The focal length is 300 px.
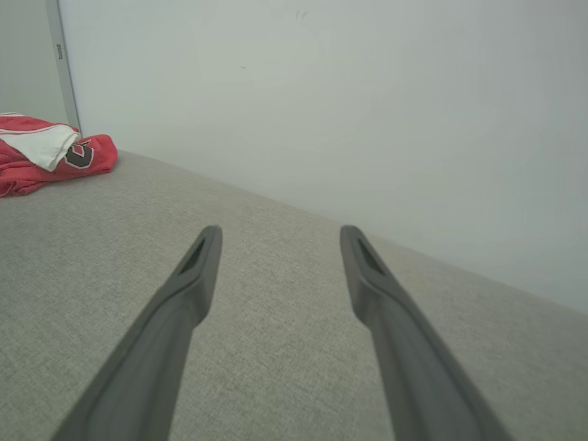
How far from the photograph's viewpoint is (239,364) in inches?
7.32

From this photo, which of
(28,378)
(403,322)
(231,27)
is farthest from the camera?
(231,27)

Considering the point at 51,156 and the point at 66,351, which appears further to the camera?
the point at 51,156

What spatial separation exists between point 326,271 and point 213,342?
0.125 metres

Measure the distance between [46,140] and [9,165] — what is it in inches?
2.26

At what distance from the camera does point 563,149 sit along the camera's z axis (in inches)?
15.22

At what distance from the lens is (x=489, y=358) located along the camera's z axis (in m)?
0.221

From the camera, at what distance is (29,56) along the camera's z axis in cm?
69.9

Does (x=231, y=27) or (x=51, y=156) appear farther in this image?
(x=231, y=27)

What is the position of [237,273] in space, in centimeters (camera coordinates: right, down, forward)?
(-4.9, 4.6, 25.9)

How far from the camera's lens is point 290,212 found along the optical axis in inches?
15.67

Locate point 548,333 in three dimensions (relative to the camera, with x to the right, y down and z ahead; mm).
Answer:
(218, 97, 259)

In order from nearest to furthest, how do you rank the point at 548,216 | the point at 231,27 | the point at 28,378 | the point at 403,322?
1. the point at 403,322
2. the point at 28,378
3. the point at 548,216
4. the point at 231,27

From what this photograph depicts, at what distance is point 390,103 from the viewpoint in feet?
1.504

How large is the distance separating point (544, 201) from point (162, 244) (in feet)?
1.612

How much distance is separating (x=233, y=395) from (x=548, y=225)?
1.557ft

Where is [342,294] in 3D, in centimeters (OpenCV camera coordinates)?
(4.1, 6.3, 25.6)

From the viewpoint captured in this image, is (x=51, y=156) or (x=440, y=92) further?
(x=440, y=92)

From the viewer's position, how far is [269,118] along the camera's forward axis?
0.558 m

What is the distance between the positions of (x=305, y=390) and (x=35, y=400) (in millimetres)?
150

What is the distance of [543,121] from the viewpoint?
38.6 cm

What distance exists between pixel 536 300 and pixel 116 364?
38.0cm

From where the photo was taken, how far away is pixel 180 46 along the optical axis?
59.1cm
